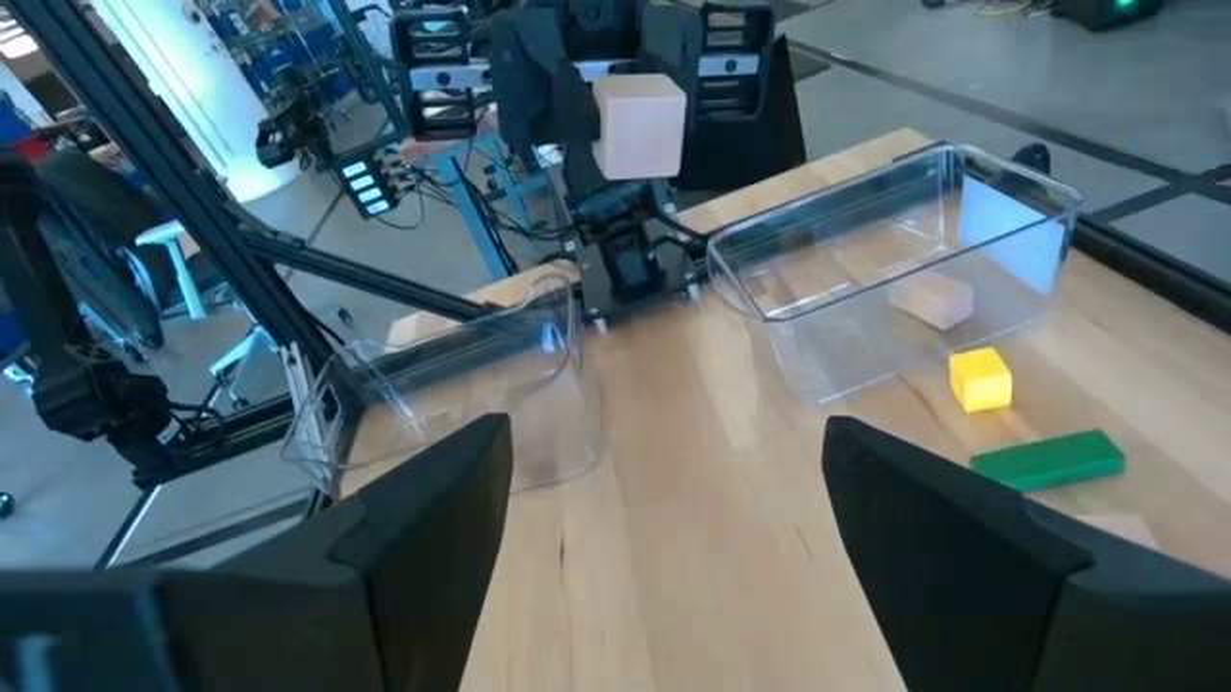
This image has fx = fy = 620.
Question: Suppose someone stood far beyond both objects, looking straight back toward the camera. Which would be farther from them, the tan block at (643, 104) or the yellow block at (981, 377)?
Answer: the tan block

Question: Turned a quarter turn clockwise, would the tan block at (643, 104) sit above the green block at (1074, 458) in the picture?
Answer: yes

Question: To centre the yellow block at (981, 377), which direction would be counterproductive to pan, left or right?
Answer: left

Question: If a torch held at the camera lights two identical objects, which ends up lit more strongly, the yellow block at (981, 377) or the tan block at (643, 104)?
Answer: the tan block

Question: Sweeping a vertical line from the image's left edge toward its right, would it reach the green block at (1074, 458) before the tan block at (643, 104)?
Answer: no

